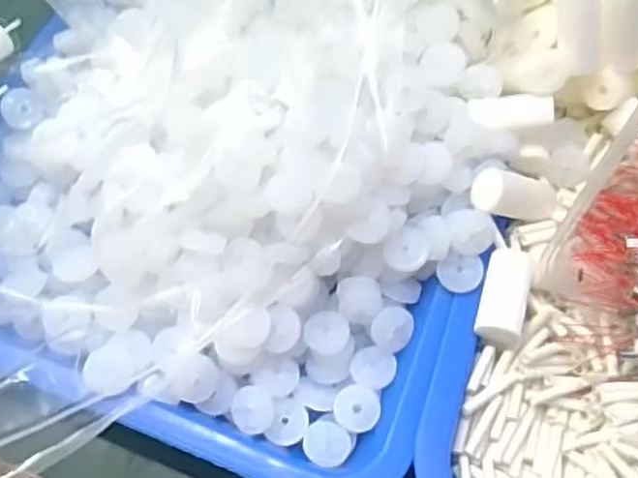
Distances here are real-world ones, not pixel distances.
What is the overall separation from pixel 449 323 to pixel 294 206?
90mm

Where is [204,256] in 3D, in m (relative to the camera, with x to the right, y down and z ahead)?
(-0.052, 0.008, 0.316)

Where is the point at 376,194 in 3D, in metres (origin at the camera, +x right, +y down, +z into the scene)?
(0.025, -0.020, 0.311)

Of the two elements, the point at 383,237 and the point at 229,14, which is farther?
the point at 229,14

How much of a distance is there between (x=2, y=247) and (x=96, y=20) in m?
0.13

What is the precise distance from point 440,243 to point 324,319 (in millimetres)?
64

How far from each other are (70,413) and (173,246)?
87 millimetres

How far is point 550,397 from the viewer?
31.7 centimetres

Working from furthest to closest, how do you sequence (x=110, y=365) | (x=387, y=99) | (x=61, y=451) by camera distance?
1. (x=387, y=99)
2. (x=110, y=365)
3. (x=61, y=451)

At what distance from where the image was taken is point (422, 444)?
0.977 feet

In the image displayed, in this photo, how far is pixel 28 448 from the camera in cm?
25.6

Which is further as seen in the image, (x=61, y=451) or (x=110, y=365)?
(x=110, y=365)

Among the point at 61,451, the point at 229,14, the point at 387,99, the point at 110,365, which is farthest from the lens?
the point at 229,14

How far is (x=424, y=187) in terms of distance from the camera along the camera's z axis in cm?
32.6

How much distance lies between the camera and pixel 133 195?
1.067ft

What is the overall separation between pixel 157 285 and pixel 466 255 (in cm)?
14.3

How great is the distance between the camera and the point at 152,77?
34.0 centimetres

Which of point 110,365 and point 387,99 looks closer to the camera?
point 110,365

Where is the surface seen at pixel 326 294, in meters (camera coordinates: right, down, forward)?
(0.004, 0.027, 0.338)

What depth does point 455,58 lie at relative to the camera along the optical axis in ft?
1.13

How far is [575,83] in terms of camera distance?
350 mm

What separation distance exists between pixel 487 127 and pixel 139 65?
173mm

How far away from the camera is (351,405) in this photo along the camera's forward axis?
314mm
